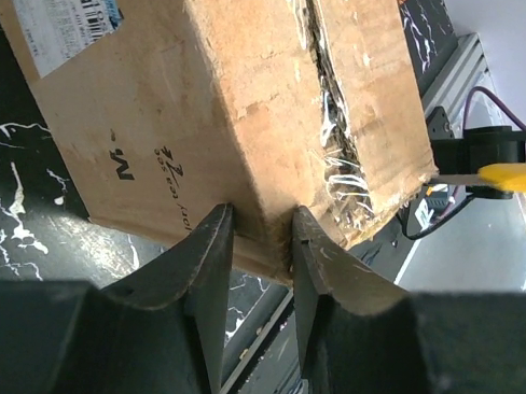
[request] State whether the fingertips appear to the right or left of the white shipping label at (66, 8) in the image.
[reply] right
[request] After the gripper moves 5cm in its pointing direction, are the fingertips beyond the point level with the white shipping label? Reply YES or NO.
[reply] NO
